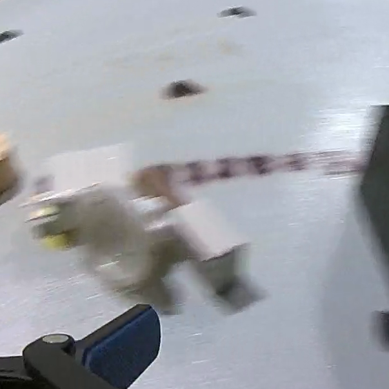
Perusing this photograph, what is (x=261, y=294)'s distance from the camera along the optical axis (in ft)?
0.824

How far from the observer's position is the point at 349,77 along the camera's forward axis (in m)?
0.414

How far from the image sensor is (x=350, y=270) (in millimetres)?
260

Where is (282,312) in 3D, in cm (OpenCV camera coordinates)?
(4.4, 6.1, 24.3)

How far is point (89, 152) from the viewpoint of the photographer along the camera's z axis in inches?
11.45

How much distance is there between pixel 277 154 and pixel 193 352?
161 mm

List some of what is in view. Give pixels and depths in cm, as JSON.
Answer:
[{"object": "small white box", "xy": [204, 224], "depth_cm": 24.6}]

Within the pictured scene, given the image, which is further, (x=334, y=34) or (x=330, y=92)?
(x=334, y=34)

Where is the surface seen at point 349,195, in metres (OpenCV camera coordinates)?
(0.101, 0.001, 0.304)

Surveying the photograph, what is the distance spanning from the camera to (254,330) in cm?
23.5

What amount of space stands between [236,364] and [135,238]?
3.06 inches

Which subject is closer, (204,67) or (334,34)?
(204,67)

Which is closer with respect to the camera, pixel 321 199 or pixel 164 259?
pixel 164 259

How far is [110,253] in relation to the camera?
250 millimetres

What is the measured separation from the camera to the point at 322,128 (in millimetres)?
357

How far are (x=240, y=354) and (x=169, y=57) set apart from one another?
0.291 metres

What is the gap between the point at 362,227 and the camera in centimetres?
28.4

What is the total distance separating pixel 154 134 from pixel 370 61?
0.235m
